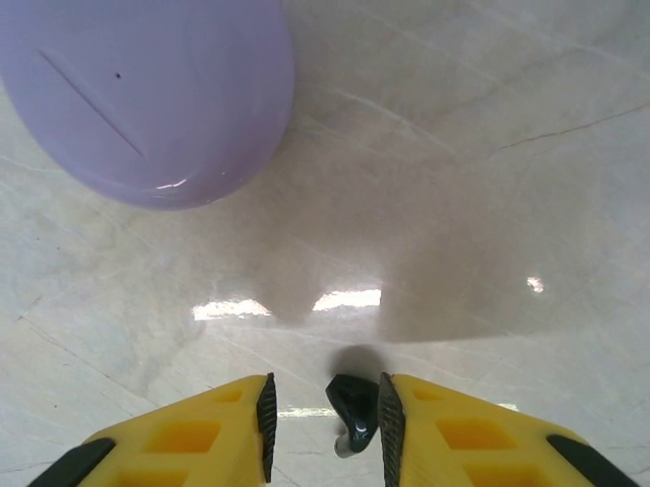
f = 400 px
Where along the depth axis is the spot at <374, 353>, counting from the camera in centimeters? A rough figure will do. Answer in JSON.
=> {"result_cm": 11}
distance from camera to the spot at <565, 394> in centimeters? A rough figure will do. Answer in JSON.
=> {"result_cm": 10}
How far off is the spot at <518, 152> from whoever took this picture in centimeters? A rough figure will do. Answer in JSON.
=> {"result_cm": 8}
how far away is the spot at <535, 403> from the camera in this shot
Report lengths in centimeters. A rough figure will do. Answer in JSON.
=> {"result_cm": 11}
What's the spatial distance between the spot at <374, 353> and the spot at <15, 147> in centimeters? A rough figure will do. Answer in JSON.
=> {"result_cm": 10}
